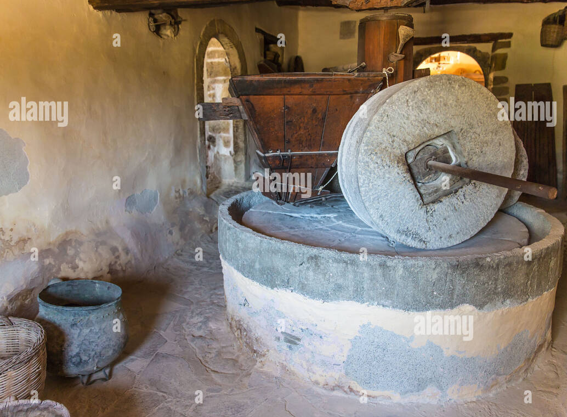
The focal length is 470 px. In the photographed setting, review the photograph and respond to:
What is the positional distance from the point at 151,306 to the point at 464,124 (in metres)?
2.68

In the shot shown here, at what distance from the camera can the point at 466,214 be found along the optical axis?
2709mm

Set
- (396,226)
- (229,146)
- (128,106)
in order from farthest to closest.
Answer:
1. (229,146)
2. (128,106)
3. (396,226)

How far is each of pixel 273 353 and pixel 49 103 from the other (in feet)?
7.74

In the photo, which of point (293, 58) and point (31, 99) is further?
point (293, 58)

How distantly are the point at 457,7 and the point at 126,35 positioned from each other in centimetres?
589

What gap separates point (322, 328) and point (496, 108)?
1.60 metres

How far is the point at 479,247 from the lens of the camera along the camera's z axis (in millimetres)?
2715

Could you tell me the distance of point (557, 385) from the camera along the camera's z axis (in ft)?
8.74

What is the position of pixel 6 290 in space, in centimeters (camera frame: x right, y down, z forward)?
(-180, 53, 302)

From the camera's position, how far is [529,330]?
267cm

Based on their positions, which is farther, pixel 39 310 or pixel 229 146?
pixel 229 146

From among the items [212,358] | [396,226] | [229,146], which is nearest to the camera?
[396,226]

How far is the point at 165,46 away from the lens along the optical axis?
4.72 m

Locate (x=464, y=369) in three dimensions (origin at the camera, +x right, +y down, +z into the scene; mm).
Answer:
(978, 871, 2524)

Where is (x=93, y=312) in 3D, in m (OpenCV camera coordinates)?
(-1.11, 0.61, 2.71)

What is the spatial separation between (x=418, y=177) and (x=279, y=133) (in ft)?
3.54

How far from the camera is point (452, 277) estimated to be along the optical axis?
2.36m

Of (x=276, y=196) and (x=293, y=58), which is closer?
(x=276, y=196)

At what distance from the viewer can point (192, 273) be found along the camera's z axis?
4414 mm

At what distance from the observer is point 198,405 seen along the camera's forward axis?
8.34 feet

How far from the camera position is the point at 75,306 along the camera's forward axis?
8.97 feet

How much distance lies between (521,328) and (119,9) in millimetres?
3829
